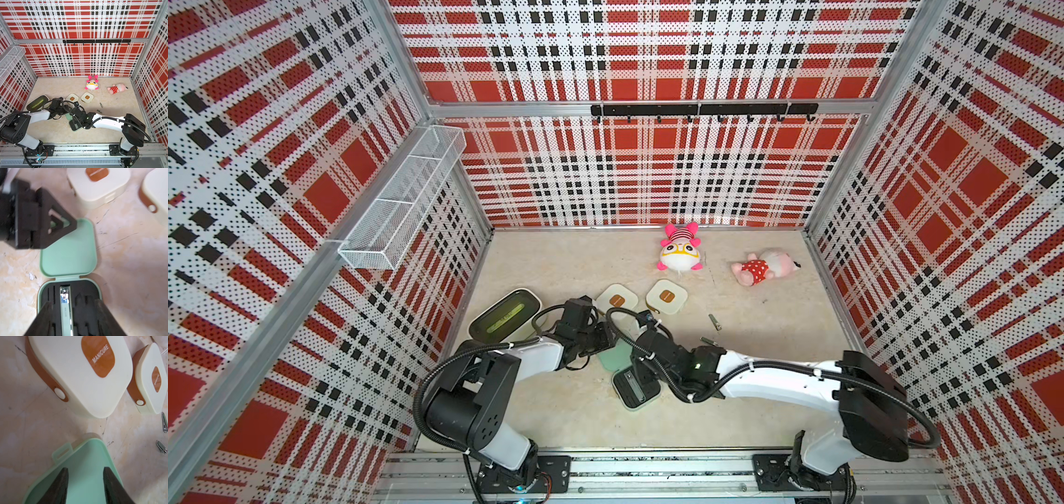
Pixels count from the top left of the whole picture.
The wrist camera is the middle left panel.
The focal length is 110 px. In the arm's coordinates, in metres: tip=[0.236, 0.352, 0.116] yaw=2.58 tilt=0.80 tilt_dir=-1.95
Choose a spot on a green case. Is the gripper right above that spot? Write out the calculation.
Green case: at (40, 295)
Going straight down, the gripper lands at: (82, 299)
Gap right in the image ≈ -0.075 m
Gap up in the image ≈ 0.004 m
Image right, in the arm's axes = (cos(yaw), sin(yaw)) = (cos(2.58), sin(2.58)) = (-0.846, 0.533)
Image up, in the arm's axes = (-sin(yaw), cos(yaw)) = (-0.533, -0.846)
Move = gap right × image right + gap up × image up = -0.075 × (-0.846, 0.533) + 0.004 × (-0.533, -0.846) = (0.061, -0.043) m
Target = tip + move = (0.236, 0.352) + (0.061, -0.043) = (0.297, 0.309) m
Distance to move = √(0.061² + (-0.043)²) = 0.075 m
Lined up (within 0.02 m)? 0.075 ≥ 0.02, so no
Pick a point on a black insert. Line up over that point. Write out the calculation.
Black insert: at (84, 287)
Going straight down, the gripper lands at: (82, 299)
Gap right in the image ≈ 0.004 m
Gap up in the image ≈ 0.019 m
Image right, in the arm's axes = (cos(yaw), sin(yaw)) = (cos(2.58), sin(2.58)) = (-0.846, 0.533)
Image up, in the arm's axes = (-sin(yaw), cos(yaw)) = (-0.533, -0.846)
Move = gap right × image right + gap up × image up = 0.004 × (-0.846, 0.533) + 0.019 × (-0.533, -0.846) = (-0.014, -0.014) m
Target = tip + move = (0.236, 0.352) + (-0.014, -0.014) = (0.222, 0.338) m
Distance to move = √((-0.014)² + (-0.014)²) = 0.01980 m
Lined up before the move (within 0.02 m)? 0.01980 < 0.02, so yes
